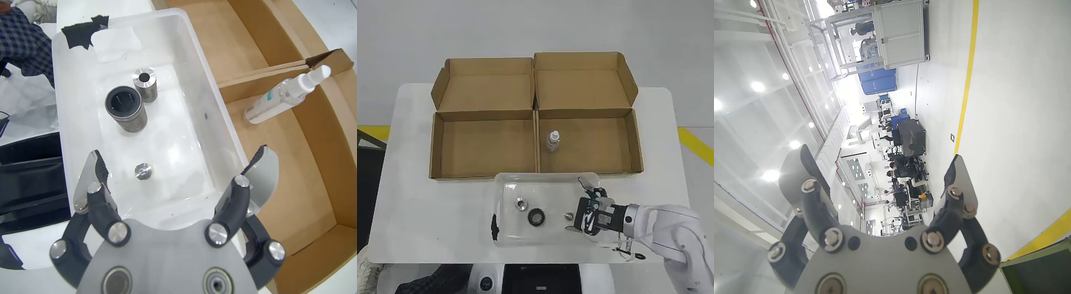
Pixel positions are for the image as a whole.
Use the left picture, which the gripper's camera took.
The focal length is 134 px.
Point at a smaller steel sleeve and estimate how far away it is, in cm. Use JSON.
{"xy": [145, 85], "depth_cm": 21.3}
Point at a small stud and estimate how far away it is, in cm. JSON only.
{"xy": [144, 171], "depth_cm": 19.0}
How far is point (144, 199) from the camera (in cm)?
22.9
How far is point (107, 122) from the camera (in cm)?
25.0
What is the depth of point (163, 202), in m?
0.229
